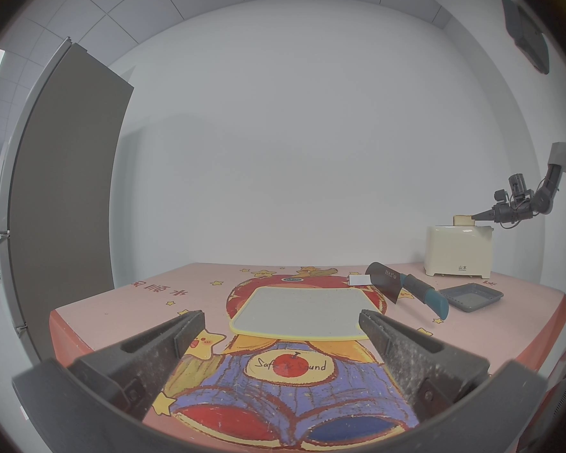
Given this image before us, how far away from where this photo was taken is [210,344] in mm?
181

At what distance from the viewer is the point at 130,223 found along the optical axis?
618 mm

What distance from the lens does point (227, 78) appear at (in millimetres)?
589

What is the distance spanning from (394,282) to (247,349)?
0.909 feet

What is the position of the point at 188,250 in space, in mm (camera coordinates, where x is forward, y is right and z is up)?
(615, -377, -94)

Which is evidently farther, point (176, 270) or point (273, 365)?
point (176, 270)

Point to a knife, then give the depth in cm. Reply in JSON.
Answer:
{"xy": [415, 288], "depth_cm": 22.3}

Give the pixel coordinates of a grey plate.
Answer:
[470,297]

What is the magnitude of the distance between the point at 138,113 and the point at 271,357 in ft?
3.779

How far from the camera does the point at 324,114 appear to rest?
22.47 inches

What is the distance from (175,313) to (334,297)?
1.015 feet

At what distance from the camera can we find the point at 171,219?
0.615 metres

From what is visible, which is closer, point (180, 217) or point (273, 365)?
point (273, 365)

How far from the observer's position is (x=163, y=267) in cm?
61.8

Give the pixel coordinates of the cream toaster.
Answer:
(459, 249)

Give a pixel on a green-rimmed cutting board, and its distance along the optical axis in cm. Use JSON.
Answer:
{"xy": [302, 311], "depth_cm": 28.0}

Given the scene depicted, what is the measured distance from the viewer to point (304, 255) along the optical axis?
603mm

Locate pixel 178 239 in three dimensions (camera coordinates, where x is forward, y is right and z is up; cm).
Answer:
(61.6, -42.5, -4.9)

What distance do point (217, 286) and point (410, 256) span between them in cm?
70.5

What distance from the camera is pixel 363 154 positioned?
0.574 m

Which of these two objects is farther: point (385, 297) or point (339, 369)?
point (385, 297)
